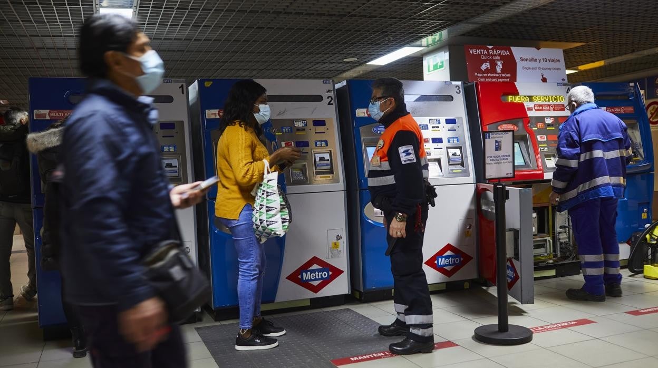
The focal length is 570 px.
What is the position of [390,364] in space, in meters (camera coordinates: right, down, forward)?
(0.37, 1.09, 3.43)

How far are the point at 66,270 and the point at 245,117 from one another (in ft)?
7.00

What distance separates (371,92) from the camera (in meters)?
4.90

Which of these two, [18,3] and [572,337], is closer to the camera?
[572,337]

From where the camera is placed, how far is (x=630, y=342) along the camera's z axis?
368cm

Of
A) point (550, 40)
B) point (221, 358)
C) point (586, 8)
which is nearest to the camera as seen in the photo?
point (221, 358)

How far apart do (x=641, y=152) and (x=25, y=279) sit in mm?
6994

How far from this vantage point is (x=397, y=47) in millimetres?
7277

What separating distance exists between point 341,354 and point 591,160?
8.89 feet

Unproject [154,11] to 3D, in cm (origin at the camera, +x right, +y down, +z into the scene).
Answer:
(-160, -158, 520)

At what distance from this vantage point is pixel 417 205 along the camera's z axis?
11.6 feet

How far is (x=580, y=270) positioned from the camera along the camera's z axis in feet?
19.2

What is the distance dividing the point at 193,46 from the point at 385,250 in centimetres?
369

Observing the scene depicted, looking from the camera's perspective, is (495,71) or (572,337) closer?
(572,337)

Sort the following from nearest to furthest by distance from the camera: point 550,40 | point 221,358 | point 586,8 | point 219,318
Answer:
1. point 221,358
2. point 219,318
3. point 586,8
4. point 550,40

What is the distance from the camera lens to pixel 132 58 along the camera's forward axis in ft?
5.41

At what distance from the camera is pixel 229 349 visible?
3.79 meters

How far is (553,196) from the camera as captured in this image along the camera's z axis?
16.2 ft

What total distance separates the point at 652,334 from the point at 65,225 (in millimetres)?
3803

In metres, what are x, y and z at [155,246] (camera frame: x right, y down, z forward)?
(-0.49, 0.18, 1.61)

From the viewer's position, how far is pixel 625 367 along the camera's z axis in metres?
3.25

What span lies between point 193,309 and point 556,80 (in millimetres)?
5757

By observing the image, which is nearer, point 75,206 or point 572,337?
point 75,206
